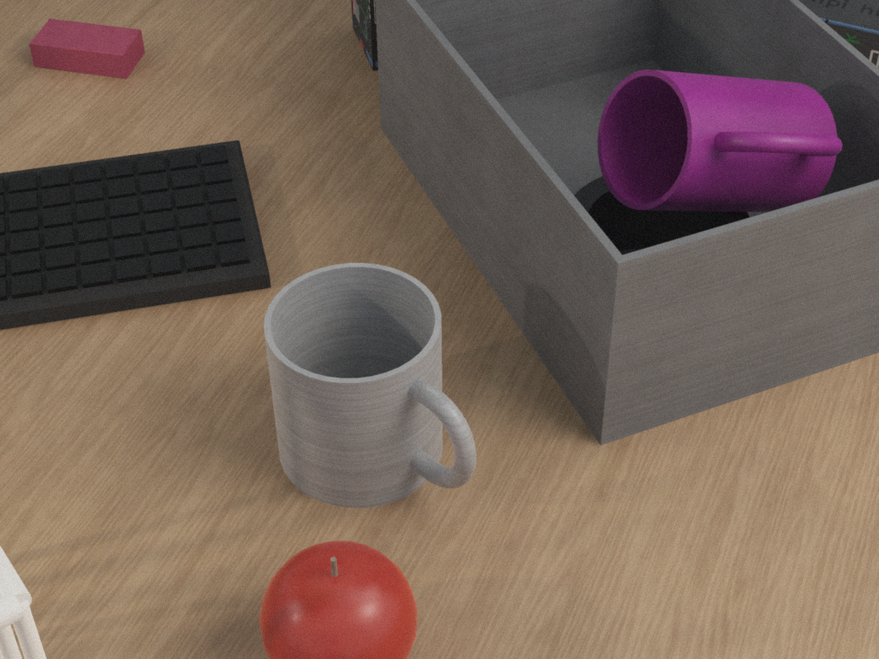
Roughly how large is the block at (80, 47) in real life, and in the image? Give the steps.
Real span ≈ 7.3 cm
Endpoints: (32, 41), (143, 55)
Span in the image = √((143 − 32)² + (55 − 41)²) = 112 px
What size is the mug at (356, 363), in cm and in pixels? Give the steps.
Real span ≈ 11.7 cm
Endpoints: (334, 265), (389, 502)
Span in the image = √((389 − 334)² + (502 − 265)²) = 243 px
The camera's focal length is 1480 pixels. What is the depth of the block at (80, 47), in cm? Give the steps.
Distance from the camera = focal length × real span ÷ span in the image = 1480 × 7.3 ÷ 112 = 96.5 cm
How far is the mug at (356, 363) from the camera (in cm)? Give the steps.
Distance from the camera = focal length × real span ÷ span in the image = 1480 × 11.7 ÷ 243 = 71.3 cm
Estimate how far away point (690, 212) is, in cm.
82.6
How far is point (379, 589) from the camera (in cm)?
61.0
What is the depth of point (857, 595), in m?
0.676
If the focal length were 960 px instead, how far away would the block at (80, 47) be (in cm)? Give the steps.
Distance from the camera = focal length × real span ÷ span in the image = 960 × 7.3 ÷ 112 = 62.6 cm
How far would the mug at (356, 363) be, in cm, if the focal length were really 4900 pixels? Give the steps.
Distance from the camera = focal length × real span ÷ span in the image = 4900 × 11.7 ÷ 243 = 235.9 cm
